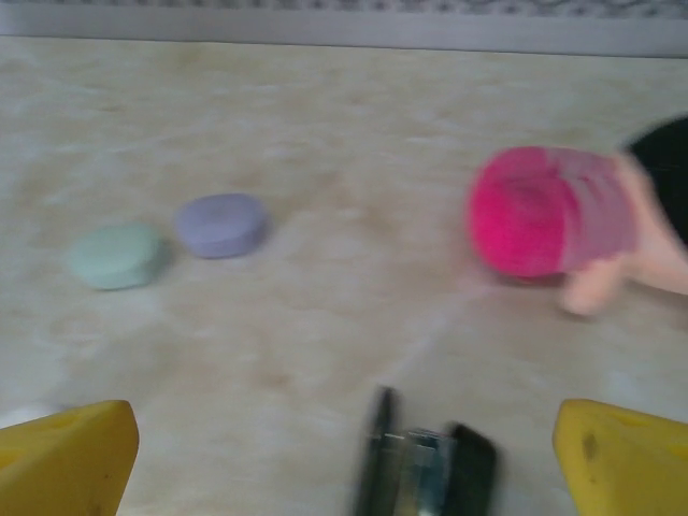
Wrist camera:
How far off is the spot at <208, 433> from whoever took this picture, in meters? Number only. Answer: 0.236
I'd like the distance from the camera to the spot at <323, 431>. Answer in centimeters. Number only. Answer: 23.4
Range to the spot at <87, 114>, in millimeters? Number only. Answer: 390
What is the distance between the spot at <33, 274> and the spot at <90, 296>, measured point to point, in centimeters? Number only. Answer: 5.2
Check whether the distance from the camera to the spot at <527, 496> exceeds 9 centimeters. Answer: yes
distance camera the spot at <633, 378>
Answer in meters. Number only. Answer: 0.241
